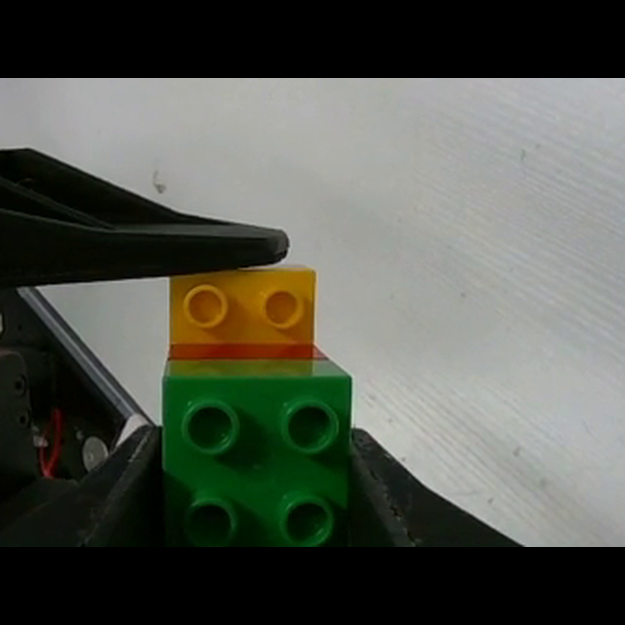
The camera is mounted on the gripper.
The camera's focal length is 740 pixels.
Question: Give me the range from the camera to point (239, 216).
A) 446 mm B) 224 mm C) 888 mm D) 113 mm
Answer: A

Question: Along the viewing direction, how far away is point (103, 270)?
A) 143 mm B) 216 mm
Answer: A

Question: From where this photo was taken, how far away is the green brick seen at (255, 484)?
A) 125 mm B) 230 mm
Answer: A

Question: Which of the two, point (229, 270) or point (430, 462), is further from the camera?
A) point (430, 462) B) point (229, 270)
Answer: A

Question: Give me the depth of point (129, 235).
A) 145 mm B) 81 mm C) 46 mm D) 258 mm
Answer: A

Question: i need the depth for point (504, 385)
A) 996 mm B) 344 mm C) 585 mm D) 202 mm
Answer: B

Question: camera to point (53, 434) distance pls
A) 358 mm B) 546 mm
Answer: B

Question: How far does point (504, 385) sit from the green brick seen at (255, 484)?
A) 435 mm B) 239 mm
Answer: B

